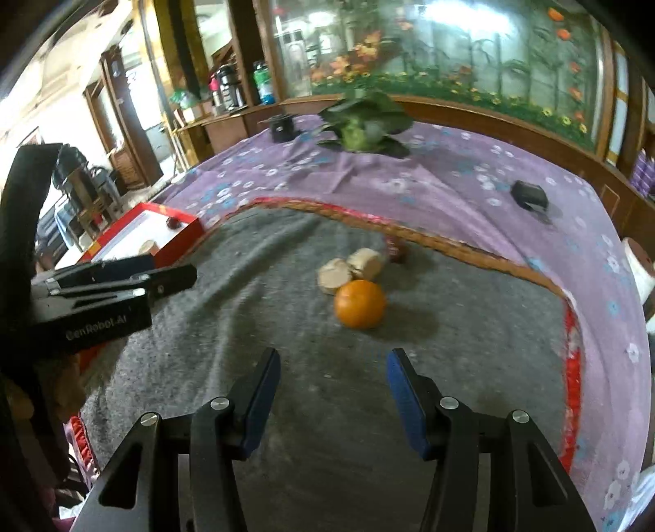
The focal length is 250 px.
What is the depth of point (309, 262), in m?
0.226
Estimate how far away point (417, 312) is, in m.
0.180
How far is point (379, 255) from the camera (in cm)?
19.8
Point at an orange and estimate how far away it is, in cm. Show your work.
Location: (360, 303)
Endpoints: (334, 304), (385, 304)
Size in the image = 385 − 334 = 51 px
Actual size ≈ 3.4 cm
Distance from the camera = focal length × actual size ÷ size in the image = 250 × 3.4 ÷ 51 = 16.7 cm
